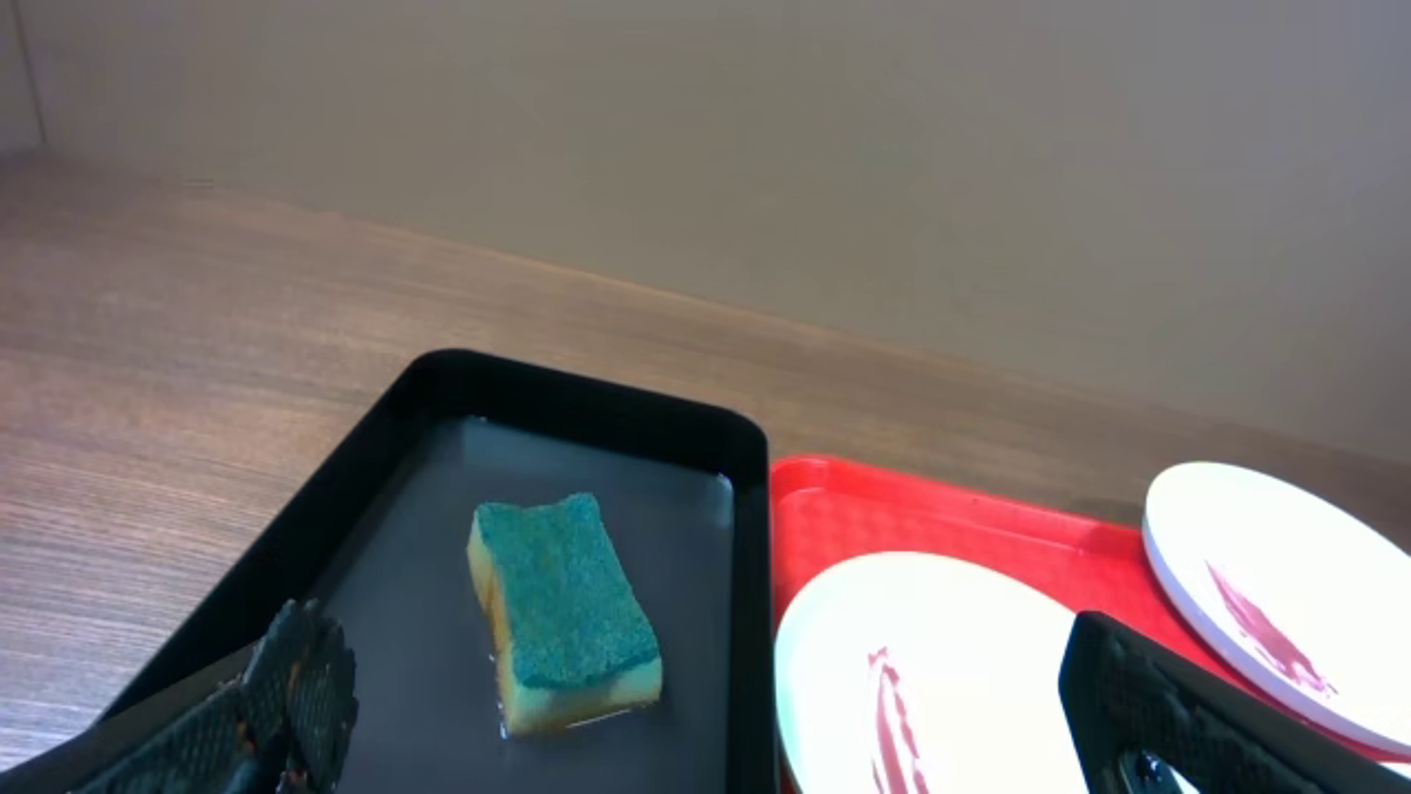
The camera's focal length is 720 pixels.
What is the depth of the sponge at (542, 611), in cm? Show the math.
Physical span ≈ 5.3 cm
Opposite edges: (489, 623), (631, 591)
Apparent span = √((631 - 489)² + (623 - 591)²) = 146 px
Distance from the camera = focal length · physical span / apparent span = 720 · 5.3 / 146 = 26.1 cm
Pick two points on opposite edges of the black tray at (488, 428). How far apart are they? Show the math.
Physical span ≈ 19.9 cm
Opposite edges: (230, 572), (768, 572)
Apparent span = 768 - 230 = 538 px
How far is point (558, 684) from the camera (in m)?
0.24
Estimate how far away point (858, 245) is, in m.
0.59
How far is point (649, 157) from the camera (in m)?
0.56
